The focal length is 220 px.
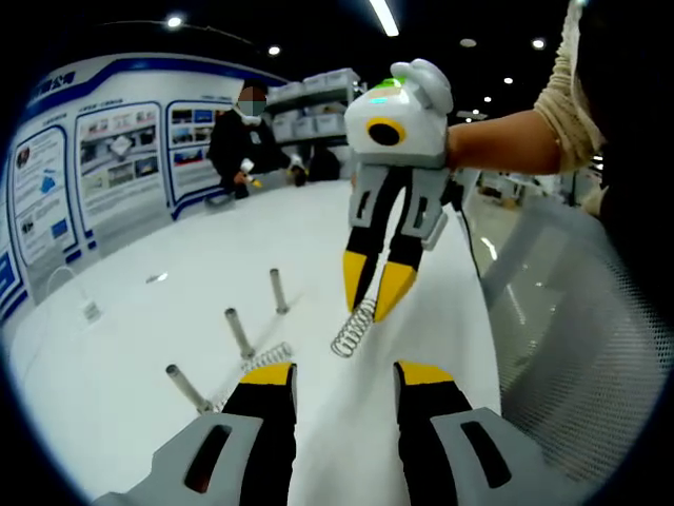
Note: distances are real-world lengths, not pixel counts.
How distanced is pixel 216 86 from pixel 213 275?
2.747 metres

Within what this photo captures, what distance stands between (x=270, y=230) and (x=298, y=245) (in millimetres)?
165

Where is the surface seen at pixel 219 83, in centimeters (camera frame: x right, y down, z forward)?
(-143.7, -207.9, 174.5)

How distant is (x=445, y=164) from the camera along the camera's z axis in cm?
15.6

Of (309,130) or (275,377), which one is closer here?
(275,377)

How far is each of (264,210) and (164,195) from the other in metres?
1.671

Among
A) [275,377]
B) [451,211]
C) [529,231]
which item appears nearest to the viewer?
[275,377]

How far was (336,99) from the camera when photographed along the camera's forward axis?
2225mm

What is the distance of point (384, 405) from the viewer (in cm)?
15.1

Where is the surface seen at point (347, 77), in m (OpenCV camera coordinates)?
(0.069, -1.904, 1.780)

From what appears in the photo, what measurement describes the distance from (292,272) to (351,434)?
0.902 ft

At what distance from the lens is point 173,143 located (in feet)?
5.045

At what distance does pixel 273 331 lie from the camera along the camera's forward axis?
238 millimetres

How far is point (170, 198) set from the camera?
168.8cm

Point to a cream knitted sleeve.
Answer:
(566,103)

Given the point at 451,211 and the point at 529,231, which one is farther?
the point at 451,211

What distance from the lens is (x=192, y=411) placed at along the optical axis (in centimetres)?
13.1

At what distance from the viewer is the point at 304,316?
261 mm
